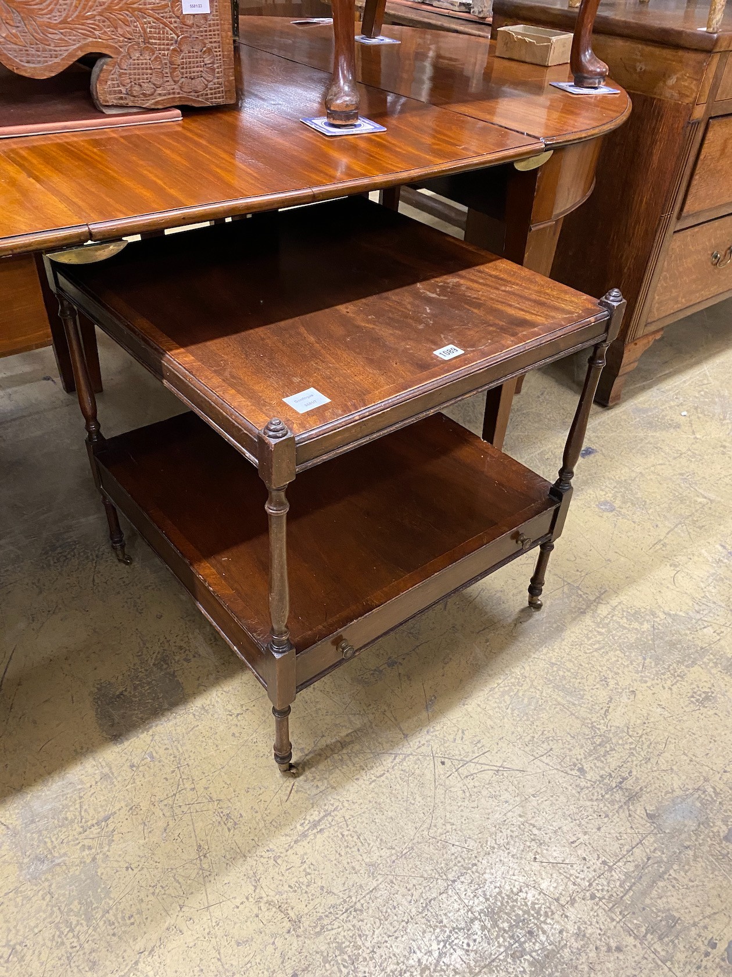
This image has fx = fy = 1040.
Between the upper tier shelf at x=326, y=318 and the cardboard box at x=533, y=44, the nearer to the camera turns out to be the upper tier shelf.
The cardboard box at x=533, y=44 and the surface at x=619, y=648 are 1.11 meters apart.
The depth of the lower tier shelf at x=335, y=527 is 1.53 meters.
